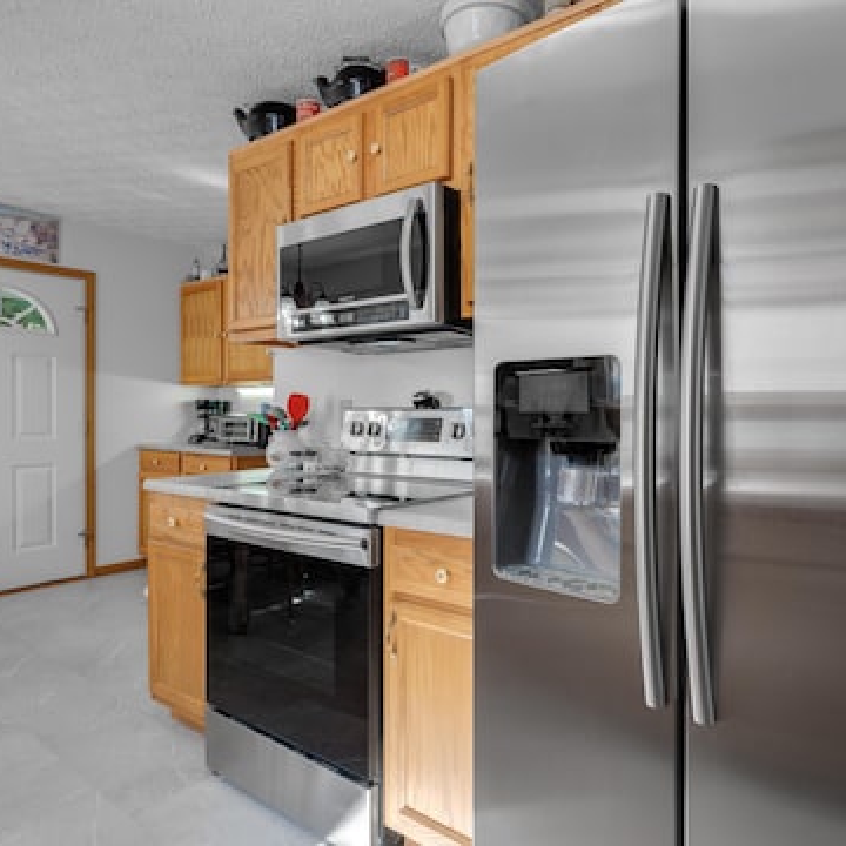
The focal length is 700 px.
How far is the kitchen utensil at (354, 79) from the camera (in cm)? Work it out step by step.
Opposite edges: (317, 95), (383, 66)
Real size ≈ 24.1 cm
Size in the image = √((383 - 317)² + (95 - 66)²) = 72 px
Distance = focal length · real size / size in the image = 700 · 24.1 / 72 = 234.3 cm
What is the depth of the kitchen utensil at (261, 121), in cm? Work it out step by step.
Opposite edges: (237, 125), (296, 110)
Real size ≈ 23.2 cm
Size in the image = √((296 - 237)² + (125 - 110)²) = 61 px
Distance = focal length · real size / size in the image = 700 · 23.2 / 61 = 266.2 cm
